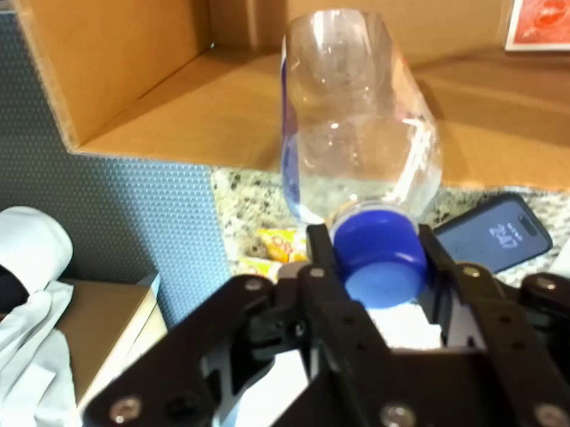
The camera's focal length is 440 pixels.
From the viewpoint of this photo, pixel (156, 263) is 6.4 feet away.
Between the phone at (496, 233) and pixel (62, 261), the one closer to the camera is the phone at (496, 233).
The depth of pixel (37, 343) is 5.4 feet.
